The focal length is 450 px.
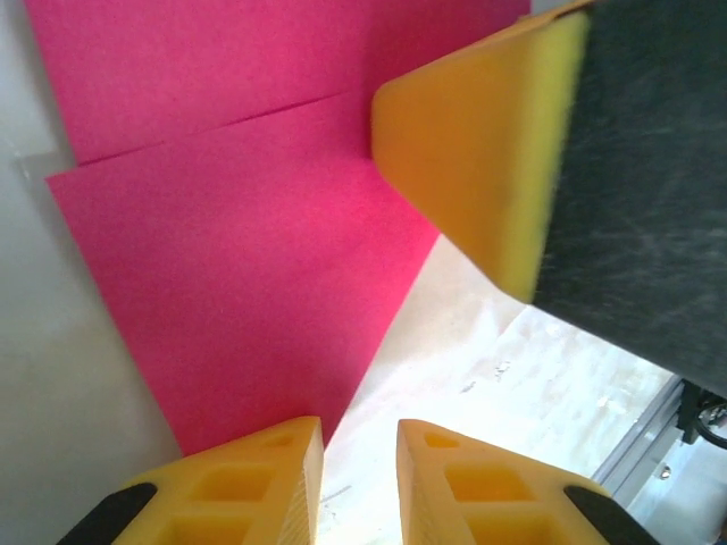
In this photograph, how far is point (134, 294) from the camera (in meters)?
0.07

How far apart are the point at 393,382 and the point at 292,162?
0.194 feet

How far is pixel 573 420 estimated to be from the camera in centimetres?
18.7

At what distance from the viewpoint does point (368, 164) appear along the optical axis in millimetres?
85

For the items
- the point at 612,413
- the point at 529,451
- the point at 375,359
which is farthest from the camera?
the point at 612,413

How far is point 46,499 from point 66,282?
0.113 feet

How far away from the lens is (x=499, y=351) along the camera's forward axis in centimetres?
13.4

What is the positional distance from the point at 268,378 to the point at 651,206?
0.218 feet

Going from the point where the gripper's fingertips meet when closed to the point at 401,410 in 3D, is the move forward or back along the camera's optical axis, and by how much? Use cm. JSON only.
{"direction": "forward", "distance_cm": 2.0}

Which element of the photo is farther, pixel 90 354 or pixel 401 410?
pixel 401 410

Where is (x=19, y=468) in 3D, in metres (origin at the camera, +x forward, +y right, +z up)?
(0.064, -0.048, -0.028)

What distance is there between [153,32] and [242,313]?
0.04m

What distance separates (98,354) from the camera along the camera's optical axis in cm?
6.5

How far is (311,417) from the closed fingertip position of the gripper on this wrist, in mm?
12

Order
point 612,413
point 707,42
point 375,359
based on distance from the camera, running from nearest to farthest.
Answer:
1. point 707,42
2. point 375,359
3. point 612,413

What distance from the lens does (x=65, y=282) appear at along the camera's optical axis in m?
0.06

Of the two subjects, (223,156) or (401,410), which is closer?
(223,156)

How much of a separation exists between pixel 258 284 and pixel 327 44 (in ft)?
0.14

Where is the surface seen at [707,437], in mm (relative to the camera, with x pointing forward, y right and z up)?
(291, 231, -106)

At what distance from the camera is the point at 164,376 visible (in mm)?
72

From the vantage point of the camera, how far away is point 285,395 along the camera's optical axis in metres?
0.09

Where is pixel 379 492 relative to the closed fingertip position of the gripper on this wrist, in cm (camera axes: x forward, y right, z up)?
(2.4, 0.6, -2.3)

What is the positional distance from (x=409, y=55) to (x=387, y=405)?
78 mm

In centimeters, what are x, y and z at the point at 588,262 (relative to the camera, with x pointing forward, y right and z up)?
(5.4, 2.8, 0.2)

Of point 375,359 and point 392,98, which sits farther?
point 375,359

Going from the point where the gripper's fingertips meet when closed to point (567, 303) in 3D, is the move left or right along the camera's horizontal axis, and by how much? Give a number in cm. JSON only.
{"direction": "right", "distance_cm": 2.7}

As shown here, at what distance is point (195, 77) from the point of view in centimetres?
6.2
